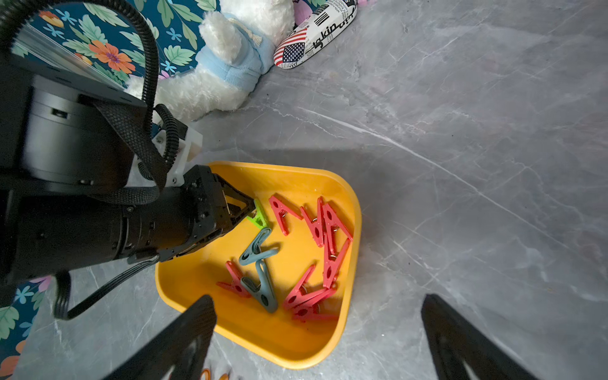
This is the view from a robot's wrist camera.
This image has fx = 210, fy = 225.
[request] Which direction, right or left, do you sweep the green clothespin to get it closer to the gripper, as the camera sees it?
[reply] right
[request] Is the gripper's left side, from the camera's view, the side facing the white teddy bear?
[reply] yes
